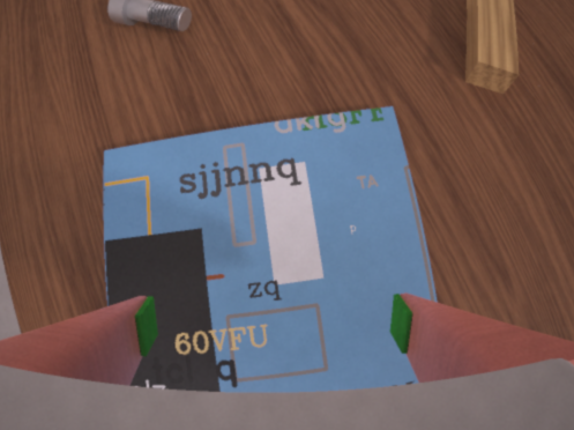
Could you figure out which of point x=174, y=317 and point x=516, y=87 is farther away? Reply in plain English. In this photo, of point x=174, y=317 and point x=516, y=87, the more distant one is point x=516, y=87.
How far apart are point x=235, y=143 and the block near x=491, y=35 in real space, point to point? Reply in plain English. A straight line from point x=235, y=143 to the block near x=491, y=35 would be 16.4 cm long.
From where the camera is, is the book near x=269, y=253 the more distant one compared to the bolt near x=146, y=10? Yes or no? no
what depth is the block near x=491, y=35 at
Reply in plain English. In camera coordinates, the block near x=491, y=35 has a depth of 20.4 cm.
